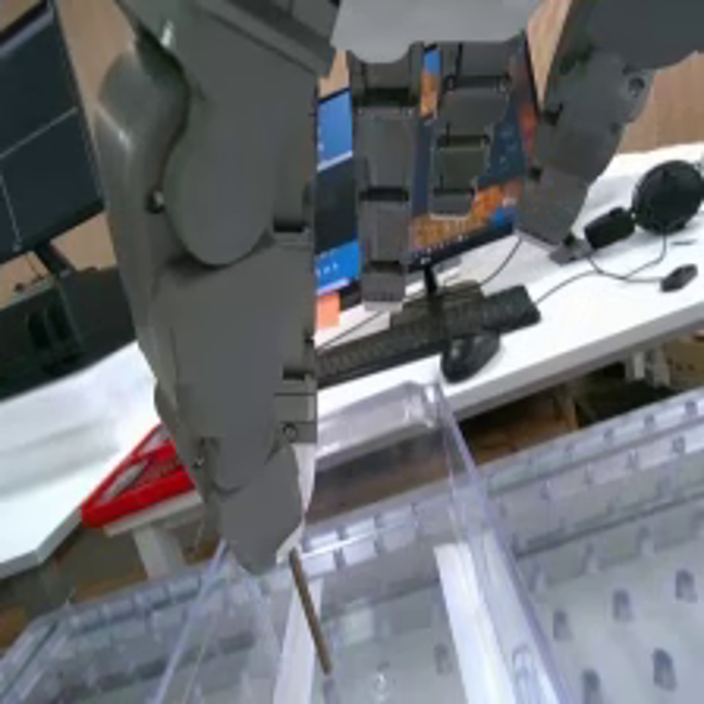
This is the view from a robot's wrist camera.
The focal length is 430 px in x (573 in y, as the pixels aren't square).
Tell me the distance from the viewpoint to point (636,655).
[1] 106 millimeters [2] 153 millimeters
[2]
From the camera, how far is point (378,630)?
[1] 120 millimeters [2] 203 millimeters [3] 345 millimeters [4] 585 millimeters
[2]
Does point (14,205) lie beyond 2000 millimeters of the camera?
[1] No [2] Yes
[1]
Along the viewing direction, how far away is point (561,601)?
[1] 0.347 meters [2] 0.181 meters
[2]
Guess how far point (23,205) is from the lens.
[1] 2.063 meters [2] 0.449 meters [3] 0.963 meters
[3]
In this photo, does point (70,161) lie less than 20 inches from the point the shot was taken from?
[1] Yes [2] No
[2]
